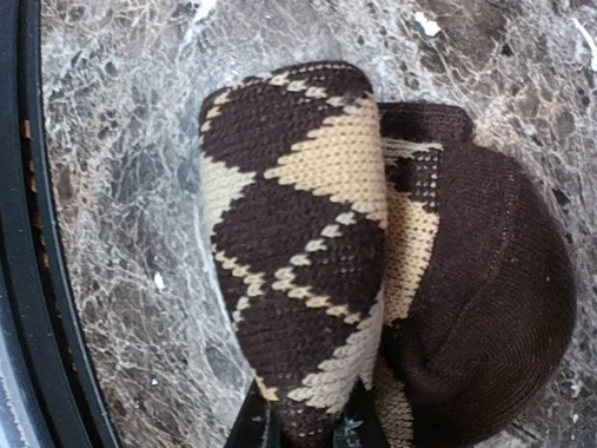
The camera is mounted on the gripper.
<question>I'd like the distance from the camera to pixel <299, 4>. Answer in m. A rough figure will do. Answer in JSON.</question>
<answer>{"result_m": 0.10}</answer>
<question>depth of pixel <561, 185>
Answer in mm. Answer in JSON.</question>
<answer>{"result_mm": 83}</answer>
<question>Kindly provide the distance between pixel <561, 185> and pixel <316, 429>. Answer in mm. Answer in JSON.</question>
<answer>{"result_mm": 78}</answer>
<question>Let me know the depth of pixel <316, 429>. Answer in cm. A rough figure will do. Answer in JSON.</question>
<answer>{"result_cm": 6}</answer>
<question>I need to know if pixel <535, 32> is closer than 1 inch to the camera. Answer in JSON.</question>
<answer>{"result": false}</answer>
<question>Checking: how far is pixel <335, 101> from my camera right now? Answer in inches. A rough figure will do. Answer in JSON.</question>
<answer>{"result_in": 3}</answer>
